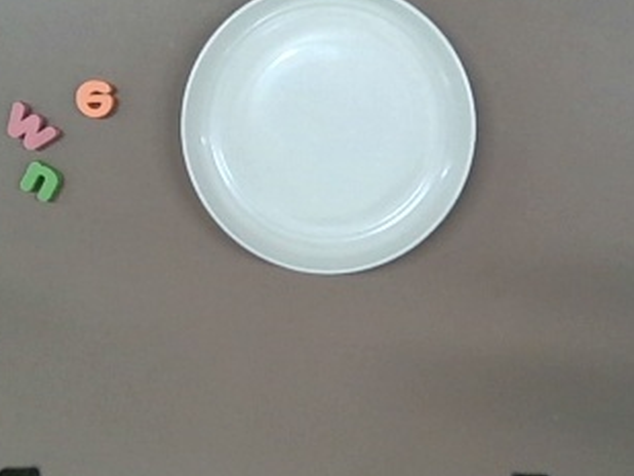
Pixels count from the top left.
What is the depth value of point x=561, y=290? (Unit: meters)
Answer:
Roughly 0.575 m from the viewpoint.
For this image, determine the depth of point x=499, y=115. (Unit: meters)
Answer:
Around 0.550 m.
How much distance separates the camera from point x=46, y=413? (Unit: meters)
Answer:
The depth is 0.617 m.
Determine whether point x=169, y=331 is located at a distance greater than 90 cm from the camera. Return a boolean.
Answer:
false
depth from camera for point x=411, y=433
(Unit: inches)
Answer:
It's about 23.8 in away.
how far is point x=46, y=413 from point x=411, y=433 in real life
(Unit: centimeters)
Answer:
Somewhere around 27.9 cm.
